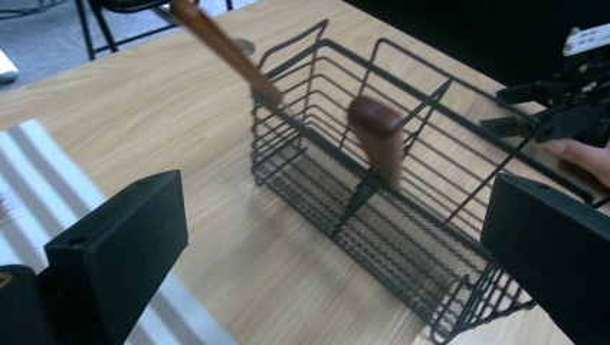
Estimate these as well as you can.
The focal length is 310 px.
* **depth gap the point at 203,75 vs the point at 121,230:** 13 inches.
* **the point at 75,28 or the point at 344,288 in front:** The point at 344,288.
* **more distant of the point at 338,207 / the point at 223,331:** The point at 338,207.
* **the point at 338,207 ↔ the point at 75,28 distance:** 70 inches.
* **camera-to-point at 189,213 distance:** 11 inches.
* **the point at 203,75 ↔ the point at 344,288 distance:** 12 inches.
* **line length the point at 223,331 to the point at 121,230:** 8 inches.
